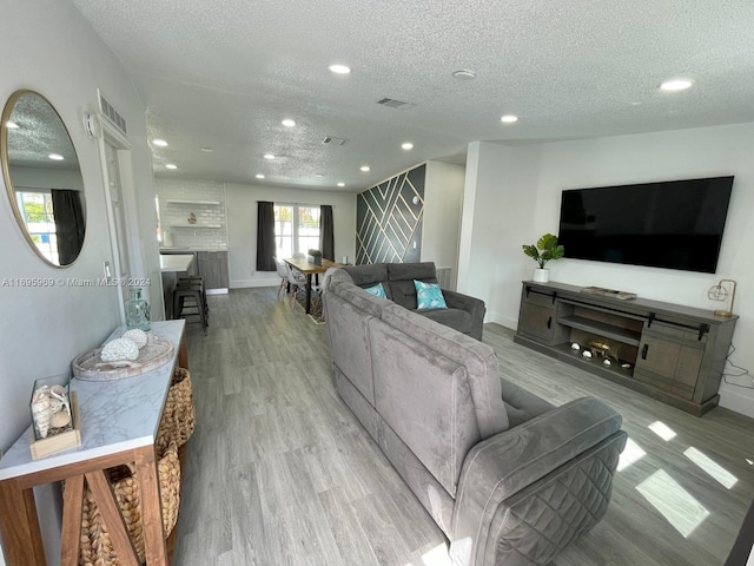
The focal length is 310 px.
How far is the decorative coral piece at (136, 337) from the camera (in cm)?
154.0
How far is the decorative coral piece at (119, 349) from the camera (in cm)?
135.9
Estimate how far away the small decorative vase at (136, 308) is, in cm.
180.2
